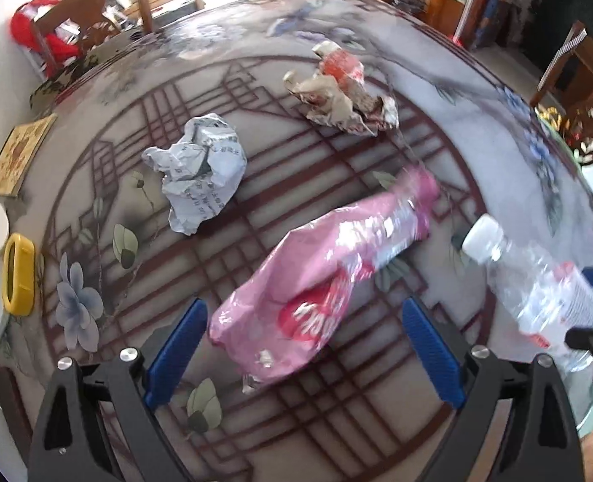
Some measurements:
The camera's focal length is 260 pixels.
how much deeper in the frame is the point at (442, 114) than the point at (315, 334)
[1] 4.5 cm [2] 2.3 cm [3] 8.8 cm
[3]
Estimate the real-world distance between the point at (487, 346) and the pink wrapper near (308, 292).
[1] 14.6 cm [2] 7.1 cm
[1]
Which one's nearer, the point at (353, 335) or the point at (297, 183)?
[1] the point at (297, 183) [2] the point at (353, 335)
[2]
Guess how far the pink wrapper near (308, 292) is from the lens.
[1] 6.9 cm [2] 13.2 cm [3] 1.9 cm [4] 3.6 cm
[2]
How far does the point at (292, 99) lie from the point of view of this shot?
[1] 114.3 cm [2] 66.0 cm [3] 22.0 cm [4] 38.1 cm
[3]
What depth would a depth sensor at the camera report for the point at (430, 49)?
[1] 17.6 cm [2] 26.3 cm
[2]
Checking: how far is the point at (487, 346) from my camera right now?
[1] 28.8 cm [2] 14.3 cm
[2]
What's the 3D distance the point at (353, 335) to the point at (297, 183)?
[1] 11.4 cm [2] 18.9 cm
[1]
